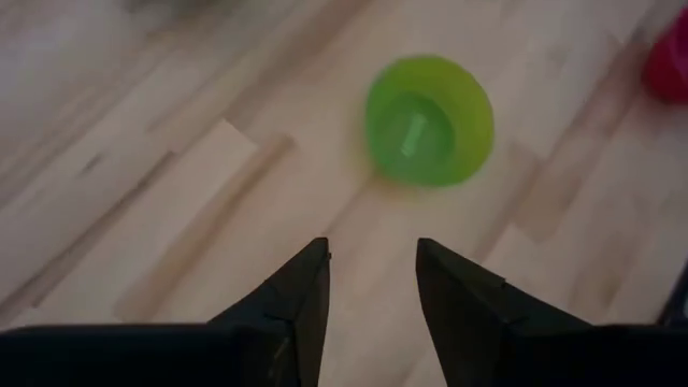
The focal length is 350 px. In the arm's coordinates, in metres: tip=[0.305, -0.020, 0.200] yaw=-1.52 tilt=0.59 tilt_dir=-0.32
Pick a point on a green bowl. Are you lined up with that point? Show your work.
Green bowl: pixel (431, 122)
Going straight down, the gripper lands at: (305, 263)
Offset right in the picture: about 0.119 m
Offset up in the picture: about 0.137 m
Picture right, in the arm's axes = (cos(yaw), sin(yaw)) = (cos(-1.52), sin(-1.52)) = (0.051, -0.999)
Picture up, in the arm's axes = (-sin(yaw), cos(yaw)) = (0.999, 0.051)
Move = offset right * picture right + offset up * picture up = 0.119 * (0.051, -0.999) + 0.137 * (0.999, 0.051) = (0.143, -0.112) m
New position = tip + move = (0.305, -0.020) + (0.143, -0.112) = (0.448, -0.132) m
Length of the move = sqrt(0.143^2 + (-0.112)^2) = 0.182 m
Lined up (within 0.02 m)? 0.182 >= 0.02, so no
